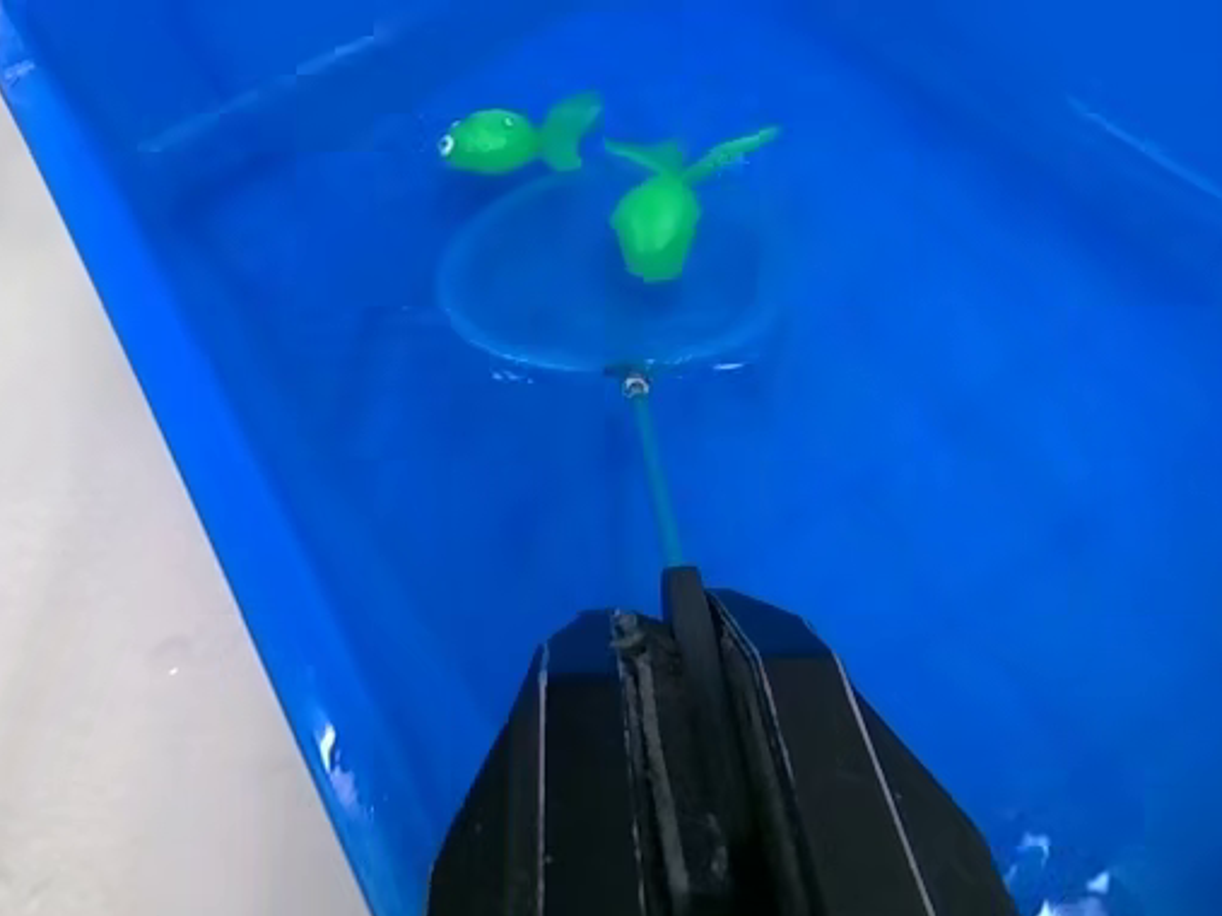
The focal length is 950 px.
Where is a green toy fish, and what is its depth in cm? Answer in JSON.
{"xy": [495, 141], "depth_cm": 20.8}
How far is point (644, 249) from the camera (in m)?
0.19
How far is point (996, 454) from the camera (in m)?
0.17
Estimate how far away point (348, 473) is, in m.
0.19
